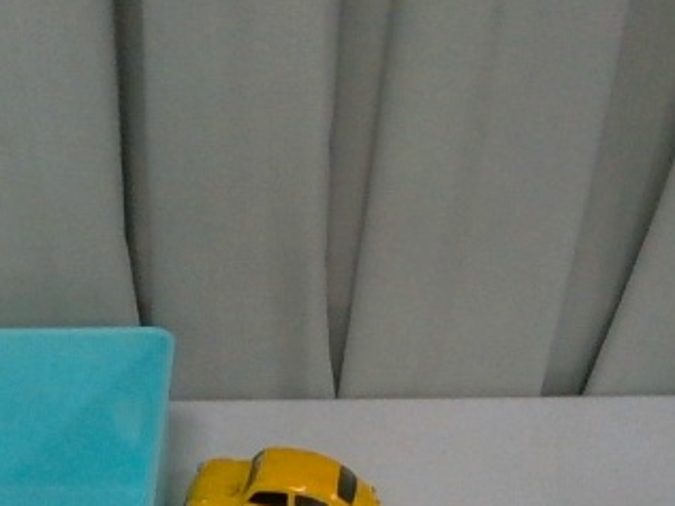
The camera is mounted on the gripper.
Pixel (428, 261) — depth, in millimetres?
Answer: 516mm
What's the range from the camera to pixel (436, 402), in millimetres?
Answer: 568mm
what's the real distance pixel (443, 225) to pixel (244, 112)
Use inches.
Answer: 5.2in
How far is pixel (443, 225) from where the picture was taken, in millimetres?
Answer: 503mm
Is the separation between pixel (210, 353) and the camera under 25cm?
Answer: no
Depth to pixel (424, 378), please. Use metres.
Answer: 0.564m
